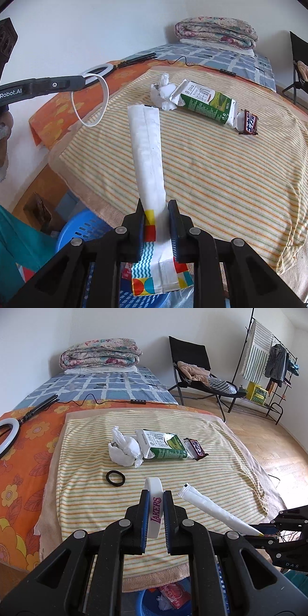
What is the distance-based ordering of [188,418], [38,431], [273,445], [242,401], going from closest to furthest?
[38,431], [188,418], [273,445], [242,401]

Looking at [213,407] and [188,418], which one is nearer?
[188,418]

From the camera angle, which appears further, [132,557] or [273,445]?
[273,445]

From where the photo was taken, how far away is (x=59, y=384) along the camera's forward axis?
31.17 inches

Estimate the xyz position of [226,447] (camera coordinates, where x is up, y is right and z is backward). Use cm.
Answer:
(4.9, 25.4, -47.1)

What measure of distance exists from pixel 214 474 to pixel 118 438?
260 millimetres

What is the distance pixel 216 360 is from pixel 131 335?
1207 millimetres

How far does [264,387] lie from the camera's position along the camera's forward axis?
68.17 inches

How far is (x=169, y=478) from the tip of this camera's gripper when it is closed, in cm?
20.4

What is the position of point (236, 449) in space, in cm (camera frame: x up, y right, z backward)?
(4.4, 30.9, -48.6)

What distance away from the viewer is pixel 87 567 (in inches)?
2.15

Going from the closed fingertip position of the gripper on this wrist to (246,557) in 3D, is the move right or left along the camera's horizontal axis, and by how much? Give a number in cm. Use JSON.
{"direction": "right", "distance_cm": 4.6}

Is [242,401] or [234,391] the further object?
[242,401]

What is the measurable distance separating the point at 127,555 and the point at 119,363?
136.1 cm

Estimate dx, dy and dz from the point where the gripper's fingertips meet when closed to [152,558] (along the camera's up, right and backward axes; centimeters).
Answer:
(-13.1, -0.3, -7.5)

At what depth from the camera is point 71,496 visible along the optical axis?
250 mm

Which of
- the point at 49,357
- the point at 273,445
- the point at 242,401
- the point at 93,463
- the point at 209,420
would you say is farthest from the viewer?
the point at 242,401

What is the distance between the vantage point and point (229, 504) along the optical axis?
12.10 inches

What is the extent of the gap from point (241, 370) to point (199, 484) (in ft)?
6.901

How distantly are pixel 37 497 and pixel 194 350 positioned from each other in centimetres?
199.5

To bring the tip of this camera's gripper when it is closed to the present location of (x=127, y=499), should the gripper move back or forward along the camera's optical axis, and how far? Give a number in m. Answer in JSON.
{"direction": "forward", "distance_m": 0.144}

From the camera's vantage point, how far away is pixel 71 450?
0.329 m

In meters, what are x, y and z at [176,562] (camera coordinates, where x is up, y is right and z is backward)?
(-0.172, 0.037, -0.206)

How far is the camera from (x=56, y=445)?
0.346 m

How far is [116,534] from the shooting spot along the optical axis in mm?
68

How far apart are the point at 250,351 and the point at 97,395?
193.7 cm

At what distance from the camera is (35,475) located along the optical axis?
0.271 m
